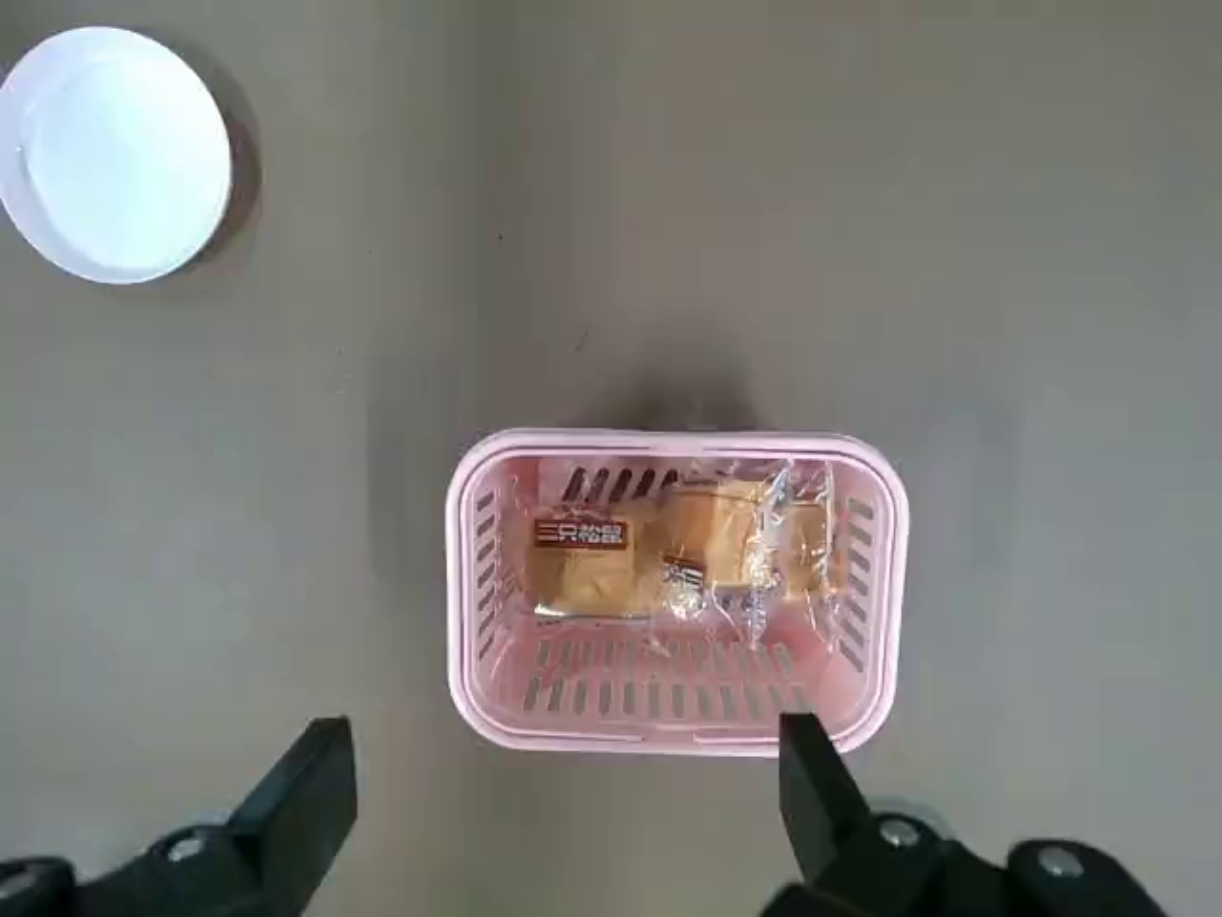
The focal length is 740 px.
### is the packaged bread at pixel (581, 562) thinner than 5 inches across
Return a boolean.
True

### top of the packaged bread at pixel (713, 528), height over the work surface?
4.9 inches.

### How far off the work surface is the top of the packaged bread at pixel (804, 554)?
4.3 inches.

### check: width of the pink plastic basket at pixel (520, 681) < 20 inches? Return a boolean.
True

